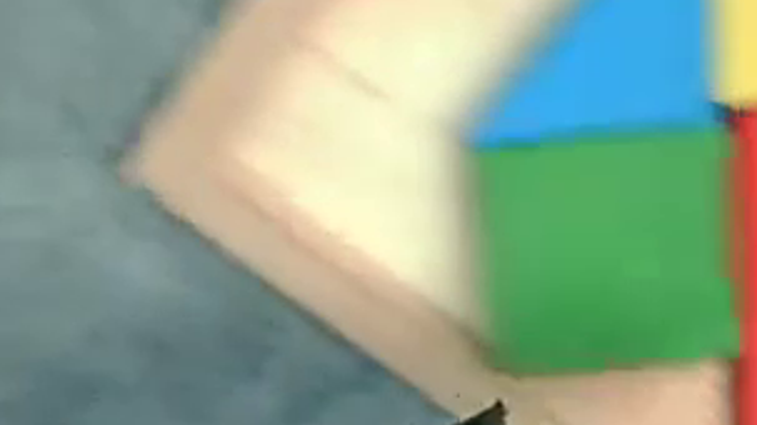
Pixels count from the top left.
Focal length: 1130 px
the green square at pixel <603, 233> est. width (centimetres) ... 3
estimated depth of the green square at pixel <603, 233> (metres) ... 0.16
